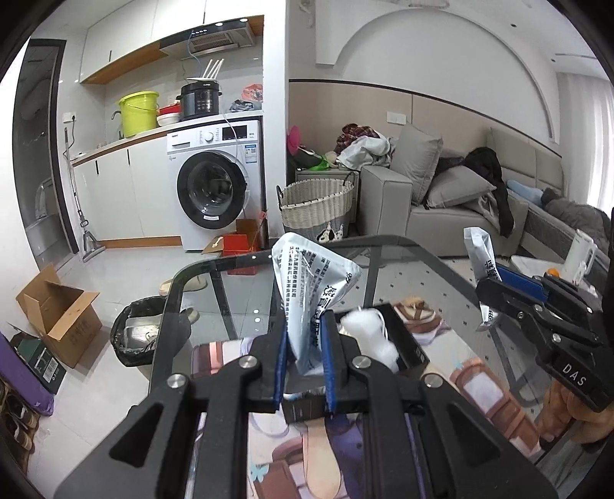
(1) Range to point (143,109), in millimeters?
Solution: 1122
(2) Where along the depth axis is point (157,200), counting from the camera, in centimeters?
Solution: 141.9
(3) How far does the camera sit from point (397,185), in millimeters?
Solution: 1152
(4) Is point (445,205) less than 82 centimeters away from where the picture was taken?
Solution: no
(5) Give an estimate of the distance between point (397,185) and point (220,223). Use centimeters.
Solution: 102.9
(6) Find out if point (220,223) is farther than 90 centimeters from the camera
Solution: yes
